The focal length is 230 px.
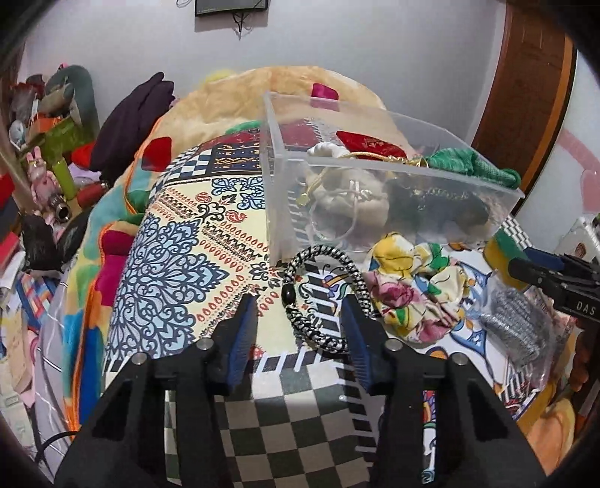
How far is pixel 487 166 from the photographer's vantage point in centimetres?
15.4

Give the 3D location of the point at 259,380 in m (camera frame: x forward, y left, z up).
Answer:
(0.100, 0.020, -0.069)

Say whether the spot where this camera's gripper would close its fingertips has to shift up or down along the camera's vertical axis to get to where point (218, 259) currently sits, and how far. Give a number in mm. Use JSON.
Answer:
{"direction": "up", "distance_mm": 23}

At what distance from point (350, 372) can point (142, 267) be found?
148 mm

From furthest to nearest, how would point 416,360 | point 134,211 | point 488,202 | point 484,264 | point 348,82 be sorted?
1. point 348,82
2. point 134,211
3. point 484,264
4. point 488,202
5. point 416,360

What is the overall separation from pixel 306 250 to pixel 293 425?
0.103 meters

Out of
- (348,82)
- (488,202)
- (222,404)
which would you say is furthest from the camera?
(348,82)

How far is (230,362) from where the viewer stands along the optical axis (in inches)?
2.74

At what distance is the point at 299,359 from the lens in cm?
11.0

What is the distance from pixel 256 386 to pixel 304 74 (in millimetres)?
713

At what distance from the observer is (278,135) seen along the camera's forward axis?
0.111 m

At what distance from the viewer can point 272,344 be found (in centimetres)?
11.4

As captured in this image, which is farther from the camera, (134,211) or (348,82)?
(348,82)

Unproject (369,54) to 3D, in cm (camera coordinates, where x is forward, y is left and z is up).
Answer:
(106.4, -44.3, 119.7)

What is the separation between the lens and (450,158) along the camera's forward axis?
17.1 cm

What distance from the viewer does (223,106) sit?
0.506 m

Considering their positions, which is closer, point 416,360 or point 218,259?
point 416,360

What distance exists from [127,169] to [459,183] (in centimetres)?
61.0

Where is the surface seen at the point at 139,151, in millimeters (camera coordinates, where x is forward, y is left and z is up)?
(421, 383, 217)

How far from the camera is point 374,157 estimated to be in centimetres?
15.1

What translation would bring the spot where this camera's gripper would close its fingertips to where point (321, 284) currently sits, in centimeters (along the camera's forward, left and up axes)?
(1.4, -1.4, 0.8)

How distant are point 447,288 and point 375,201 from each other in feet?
0.249

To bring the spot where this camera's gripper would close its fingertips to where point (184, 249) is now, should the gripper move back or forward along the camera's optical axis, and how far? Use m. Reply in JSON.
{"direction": "forward", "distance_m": 0.019}

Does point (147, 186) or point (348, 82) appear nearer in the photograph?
point (147, 186)

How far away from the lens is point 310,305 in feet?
0.439

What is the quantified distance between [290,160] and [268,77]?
59.5 cm

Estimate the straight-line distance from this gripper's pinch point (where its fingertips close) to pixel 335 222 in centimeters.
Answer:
5.1
